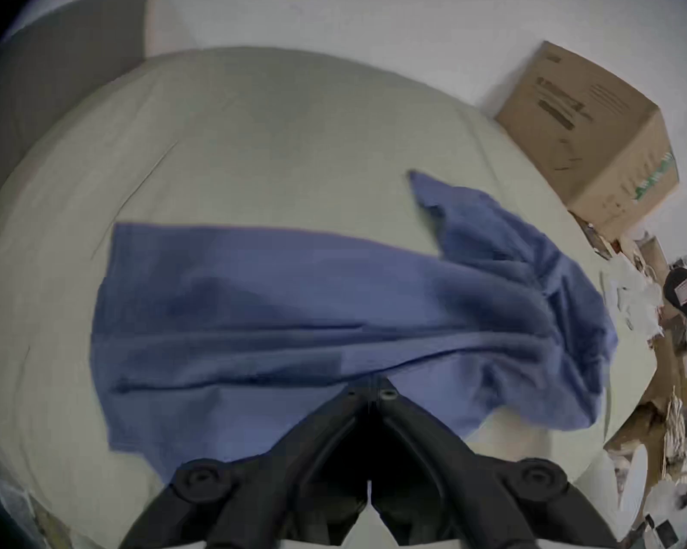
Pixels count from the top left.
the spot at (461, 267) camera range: 20.8 cm
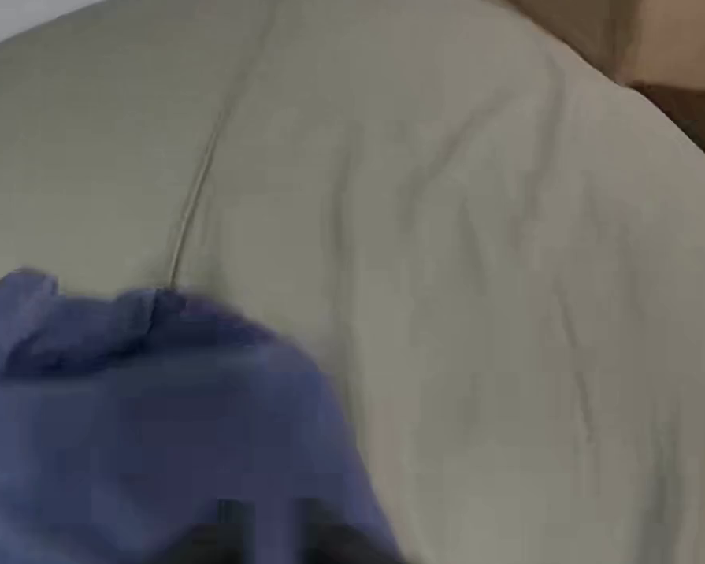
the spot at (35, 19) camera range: 63.9 cm
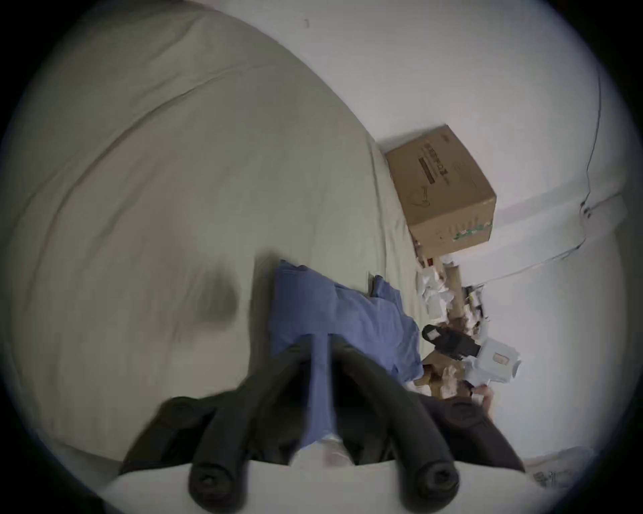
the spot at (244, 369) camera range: 12.8 cm
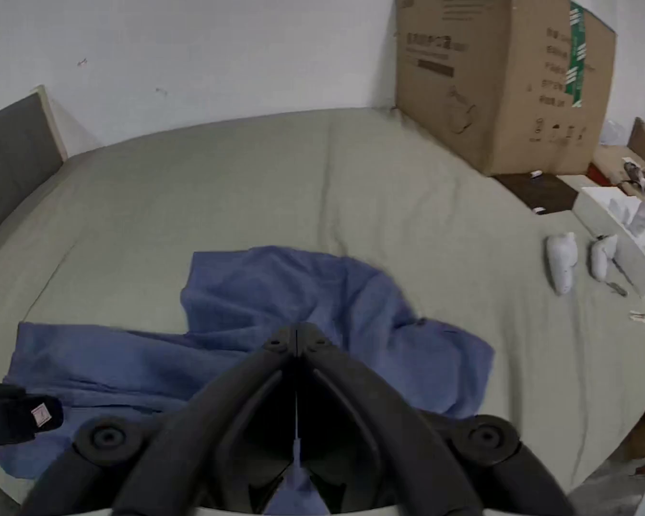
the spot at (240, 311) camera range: 30.2 cm
